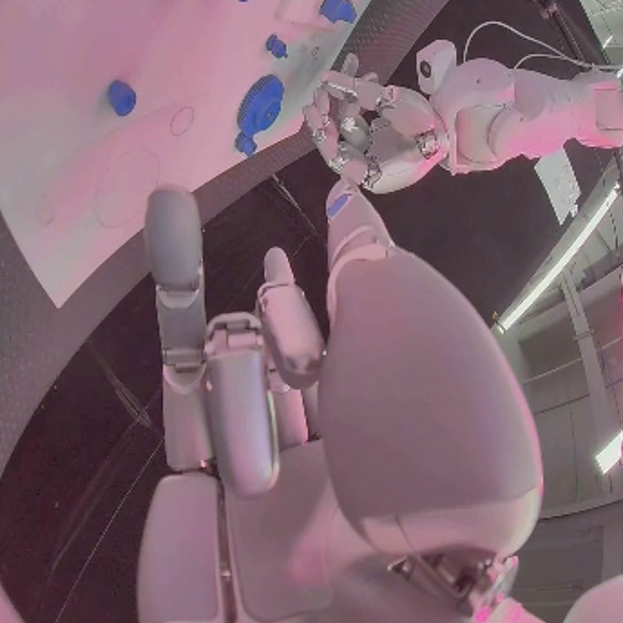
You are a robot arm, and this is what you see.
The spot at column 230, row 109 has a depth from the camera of 209 mm.
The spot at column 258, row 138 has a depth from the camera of 301 mm.
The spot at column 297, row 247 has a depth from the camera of 988 mm.
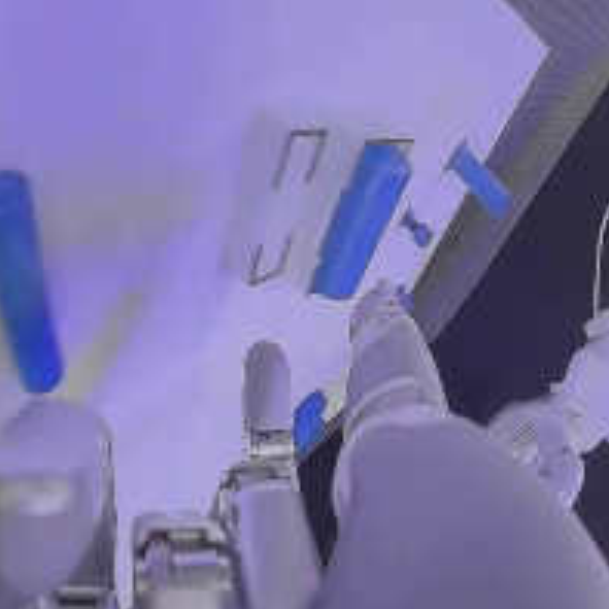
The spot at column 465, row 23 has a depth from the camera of 192 mm.
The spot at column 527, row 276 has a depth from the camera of 758 mm.
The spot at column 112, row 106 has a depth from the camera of 99 mm.
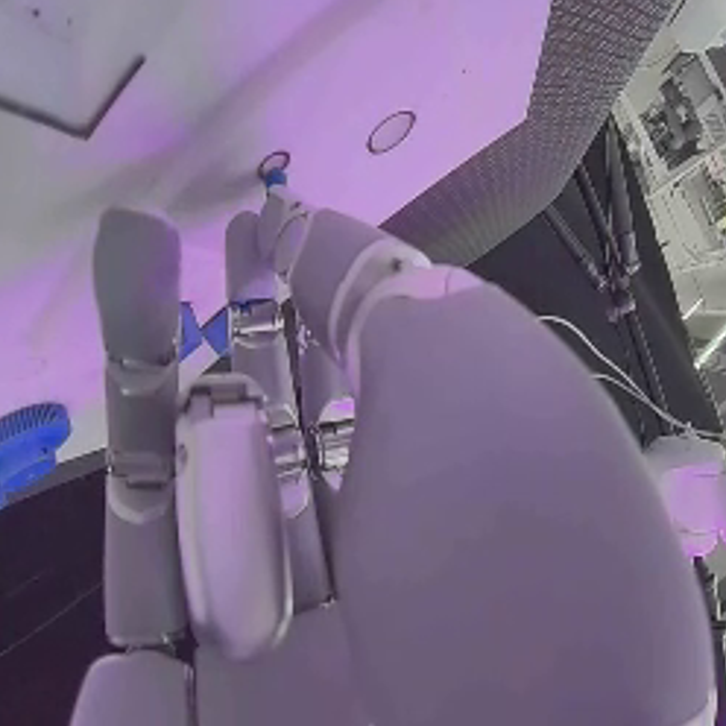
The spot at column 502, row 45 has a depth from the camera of 140 mm.
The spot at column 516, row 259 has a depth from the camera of 655 mm.
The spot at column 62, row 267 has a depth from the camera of 108 mm.
